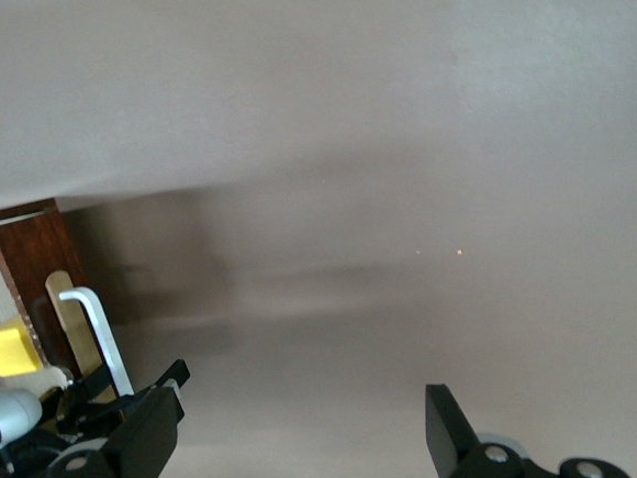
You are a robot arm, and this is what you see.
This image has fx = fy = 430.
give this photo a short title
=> gripper over a mostly bare surface
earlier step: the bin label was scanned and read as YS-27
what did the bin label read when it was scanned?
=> it read YS-27
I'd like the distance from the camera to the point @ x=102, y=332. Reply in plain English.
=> About 430 mm from the camera.
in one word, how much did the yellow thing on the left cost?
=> unknown
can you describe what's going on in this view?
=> black gripper parts show at the bottom left and bottom right, over a plain pale grey surface with soft shadows. on the left edge there's a dark brown wooden-looking object, a tan stick-like piece, a curved silvery-white bar and something yellow. most of the surface is empty apart from a couple of tiny specks.
